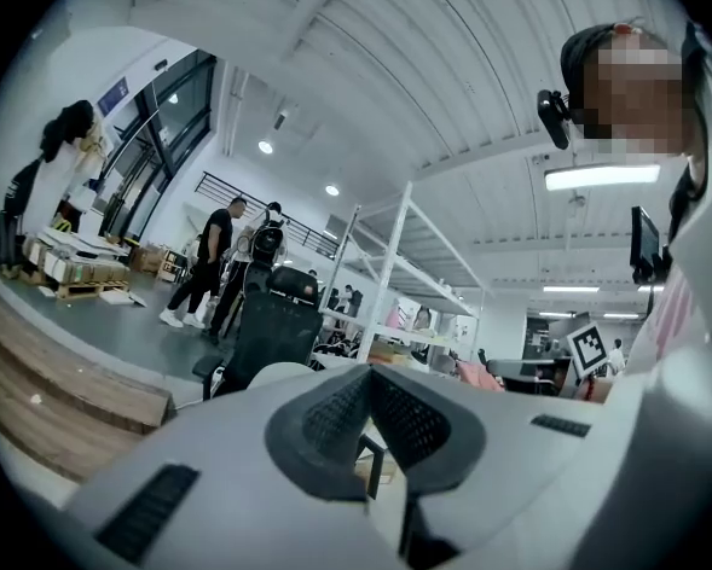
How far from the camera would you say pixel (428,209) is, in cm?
Somewhere near 255.6 centimetres.
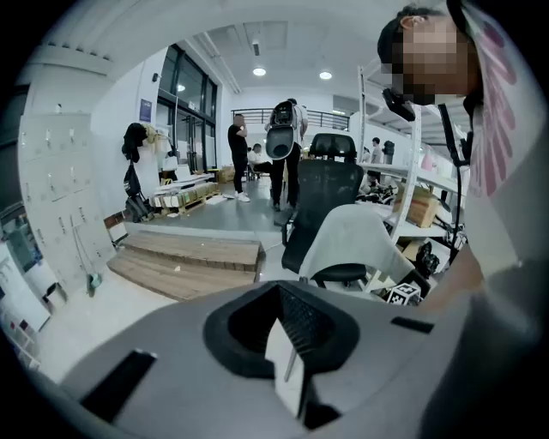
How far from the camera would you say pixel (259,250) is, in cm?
Somewhere near 127.7 centimetres.
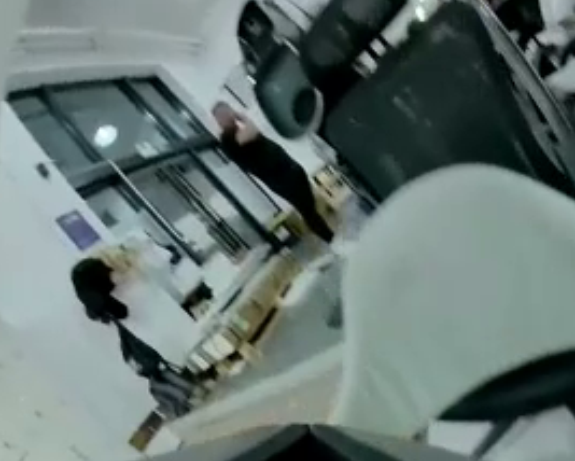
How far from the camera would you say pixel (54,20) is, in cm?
Somewhere near 384.2 centimetres.
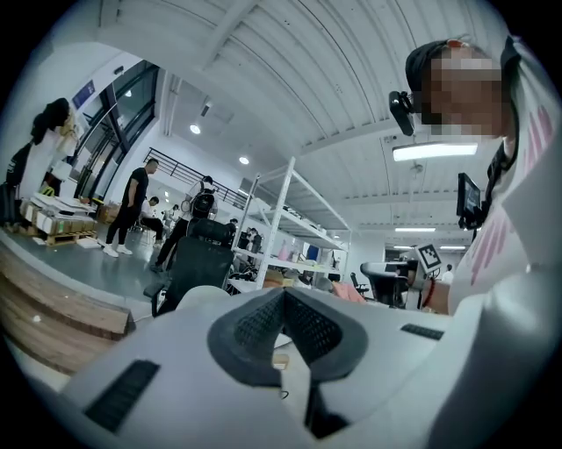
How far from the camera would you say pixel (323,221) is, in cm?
Somewhere near 240.6 centimetres.
